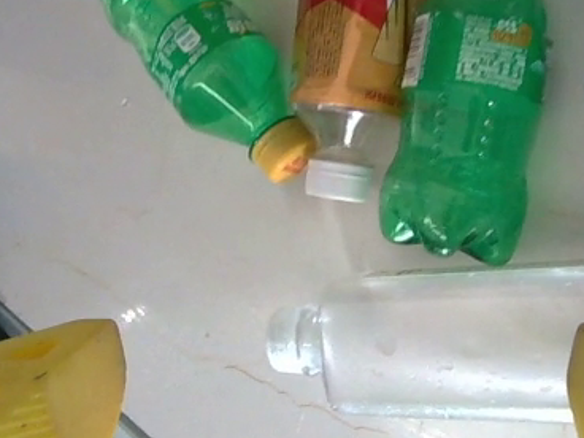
If someone behind the camera can't find the yellow cap seen at (283, 151), should I say check to the right or left of the green bottle seen at (456, 191)?
Options: left | right
left
For someone standing across from the camera and looking straight back at it, is the yellow cap seen at (283, 151) to the left or right of the green bottle seen at (456, 191)?
Options: left | right
right
